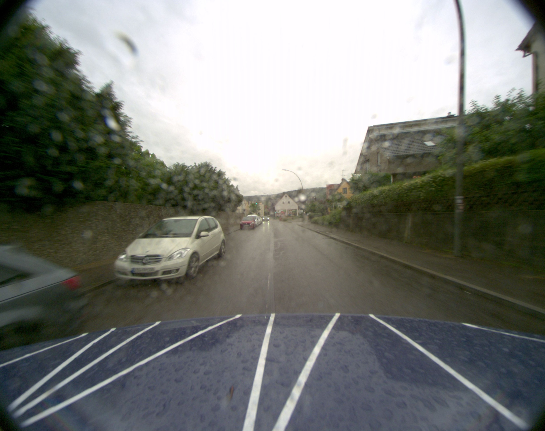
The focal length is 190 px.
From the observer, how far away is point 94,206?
683 centimetres

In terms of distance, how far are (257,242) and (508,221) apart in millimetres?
9859

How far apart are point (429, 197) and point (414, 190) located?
0.85 metres

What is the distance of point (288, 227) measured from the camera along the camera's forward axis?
24502mm

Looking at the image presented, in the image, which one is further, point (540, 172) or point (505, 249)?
point (505, 249)

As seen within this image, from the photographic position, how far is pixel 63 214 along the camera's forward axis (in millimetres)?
5857

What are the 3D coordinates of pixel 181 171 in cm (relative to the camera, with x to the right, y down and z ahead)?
(-645, -325, 1342)

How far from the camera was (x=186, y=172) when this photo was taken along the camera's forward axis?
46.6 ft

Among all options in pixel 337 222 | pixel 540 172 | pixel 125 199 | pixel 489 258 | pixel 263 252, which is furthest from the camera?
pixel 337 222

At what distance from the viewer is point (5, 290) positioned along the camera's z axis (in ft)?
5.50

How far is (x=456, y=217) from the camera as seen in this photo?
5989 millimetres

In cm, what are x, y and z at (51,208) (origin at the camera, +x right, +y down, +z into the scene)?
(-581, -25, 501)

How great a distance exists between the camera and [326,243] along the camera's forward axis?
35.8 feet

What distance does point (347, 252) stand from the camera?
8339 mm

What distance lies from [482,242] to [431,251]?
1712 mm

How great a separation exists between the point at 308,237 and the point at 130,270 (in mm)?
11532

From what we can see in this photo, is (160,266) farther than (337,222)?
No

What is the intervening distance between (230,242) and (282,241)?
10.9 feet

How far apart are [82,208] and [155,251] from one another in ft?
14.1

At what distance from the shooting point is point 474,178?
18.7 feet

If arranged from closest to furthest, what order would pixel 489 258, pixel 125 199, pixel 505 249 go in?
pixel 505 249 → pixel 489 258 → pixel 125 199

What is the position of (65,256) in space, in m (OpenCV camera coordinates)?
(-6.44, 1.19, 5.91)

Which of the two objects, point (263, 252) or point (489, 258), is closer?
point (489, 258)
